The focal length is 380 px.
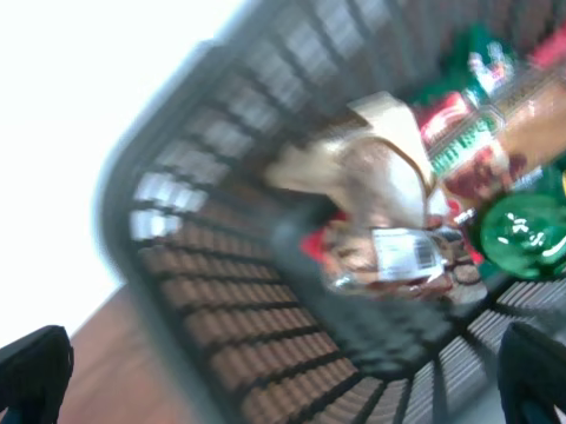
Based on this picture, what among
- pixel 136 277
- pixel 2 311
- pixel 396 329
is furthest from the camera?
pixel 2 311

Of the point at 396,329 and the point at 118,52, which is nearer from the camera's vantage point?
the point at 118,52

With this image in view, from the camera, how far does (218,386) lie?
0.801ft

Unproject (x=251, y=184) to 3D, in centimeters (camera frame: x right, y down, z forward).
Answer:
(-3.5, -3.0, 41.6)

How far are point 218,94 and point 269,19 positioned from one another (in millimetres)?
71

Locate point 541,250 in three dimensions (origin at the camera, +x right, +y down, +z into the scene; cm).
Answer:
(19.0, 2.8, 29.6)

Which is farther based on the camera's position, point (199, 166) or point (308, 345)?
point (308, 345)

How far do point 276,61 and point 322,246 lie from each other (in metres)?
0.167

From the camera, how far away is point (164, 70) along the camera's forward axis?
16.23 inches

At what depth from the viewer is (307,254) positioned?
1.563 feet

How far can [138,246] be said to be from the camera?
29.4 cm

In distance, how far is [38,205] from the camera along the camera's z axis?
427mm

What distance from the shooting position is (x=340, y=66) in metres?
0.386

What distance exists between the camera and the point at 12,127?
0.353m

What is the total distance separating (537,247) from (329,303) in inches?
8.63

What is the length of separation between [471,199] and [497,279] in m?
0.074

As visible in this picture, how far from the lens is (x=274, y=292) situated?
1.388 ft

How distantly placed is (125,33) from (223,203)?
19.2cm

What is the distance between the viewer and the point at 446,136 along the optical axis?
0.348m

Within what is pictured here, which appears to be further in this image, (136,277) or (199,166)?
(199,166)

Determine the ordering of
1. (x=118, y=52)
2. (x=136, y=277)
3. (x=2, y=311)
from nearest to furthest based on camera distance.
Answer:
1. (x=136, y=277)
2. (x=118, y=52)
3. (x=2, y=311)

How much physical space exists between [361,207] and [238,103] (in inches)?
5.52

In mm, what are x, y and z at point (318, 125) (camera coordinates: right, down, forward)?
(38, -95, 425)
